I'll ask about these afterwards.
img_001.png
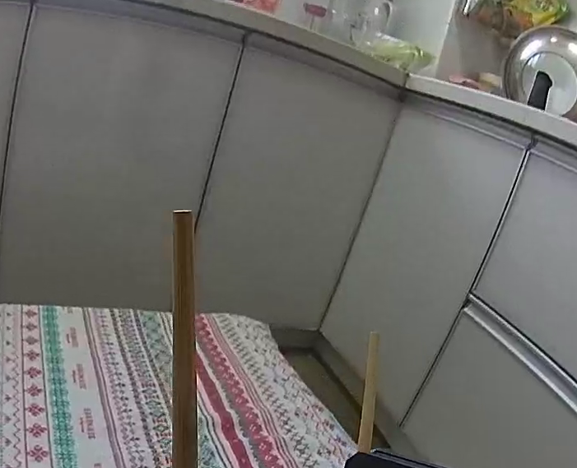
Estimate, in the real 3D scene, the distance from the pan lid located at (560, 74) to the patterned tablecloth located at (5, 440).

approx. 140.9cm

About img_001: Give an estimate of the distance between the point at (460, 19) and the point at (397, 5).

approx. 26.6cm

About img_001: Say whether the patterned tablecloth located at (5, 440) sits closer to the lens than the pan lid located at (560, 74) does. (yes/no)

yes

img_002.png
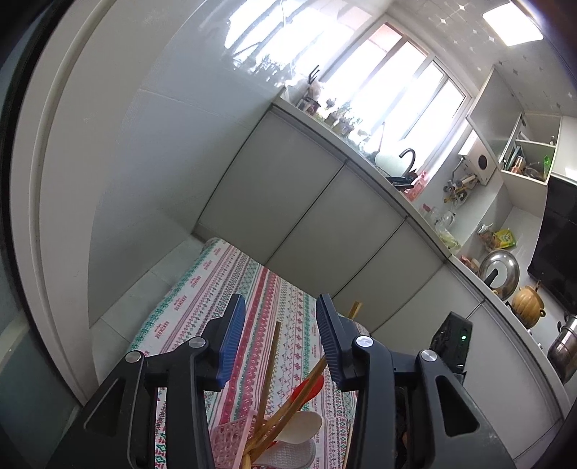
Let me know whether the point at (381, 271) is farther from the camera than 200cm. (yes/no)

no

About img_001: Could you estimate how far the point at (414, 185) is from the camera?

approx. 111.9cm

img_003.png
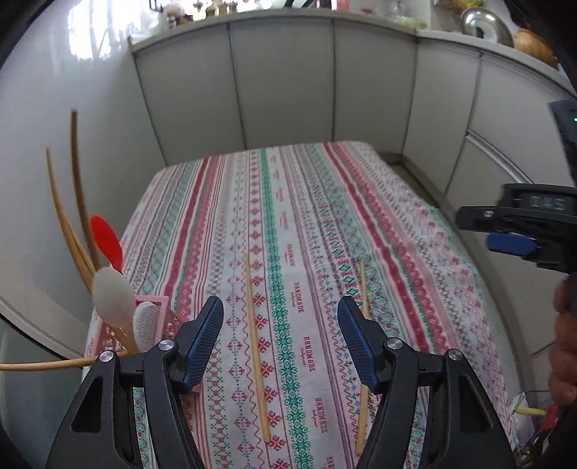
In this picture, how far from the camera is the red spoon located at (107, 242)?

approx. 13.3cm

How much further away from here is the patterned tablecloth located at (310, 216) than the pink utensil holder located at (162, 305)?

approx. 20.8cm

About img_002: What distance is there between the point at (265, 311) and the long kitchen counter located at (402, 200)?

approx. 81.1cm

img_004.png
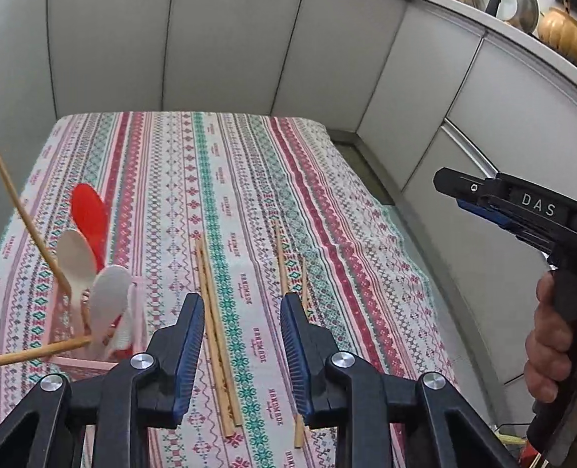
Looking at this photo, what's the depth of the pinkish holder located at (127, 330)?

approx. 19.0cm

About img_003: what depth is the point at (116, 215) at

approx. 56.6cm

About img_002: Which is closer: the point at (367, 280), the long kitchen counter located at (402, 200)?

the long kitchen counter located at (402, 200)

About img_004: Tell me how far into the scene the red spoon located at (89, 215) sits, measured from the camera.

approx. 17.1cm

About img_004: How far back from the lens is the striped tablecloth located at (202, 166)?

approx. 49.2cm

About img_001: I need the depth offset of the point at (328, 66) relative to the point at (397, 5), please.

approx. -55.6cm

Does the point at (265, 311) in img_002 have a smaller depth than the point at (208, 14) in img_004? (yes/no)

yes

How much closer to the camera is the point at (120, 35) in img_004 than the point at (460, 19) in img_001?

74.9cm

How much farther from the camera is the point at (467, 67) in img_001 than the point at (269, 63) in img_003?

85.8cm

